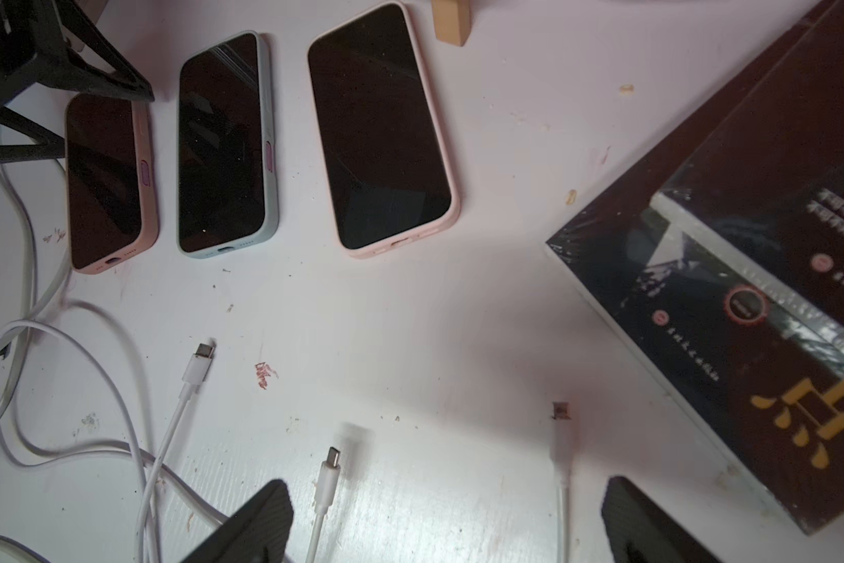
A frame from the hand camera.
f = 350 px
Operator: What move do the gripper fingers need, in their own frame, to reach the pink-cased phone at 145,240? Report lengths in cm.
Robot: Left by 21.0cm, up by 1.7cm and forward by 17.1cm
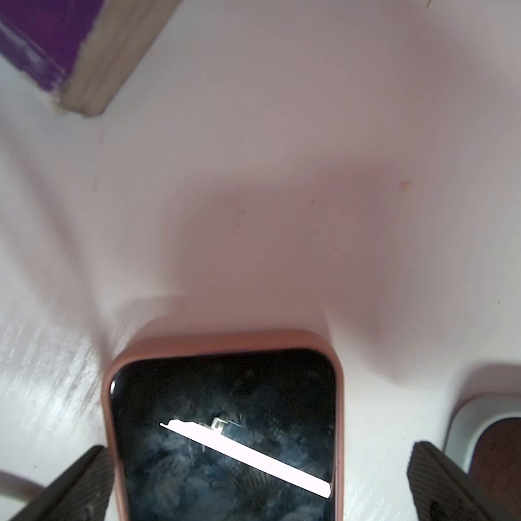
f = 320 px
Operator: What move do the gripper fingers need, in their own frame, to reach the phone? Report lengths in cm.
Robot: Left by 1.2cm, up by 0.7cm and forward by 1.0cm
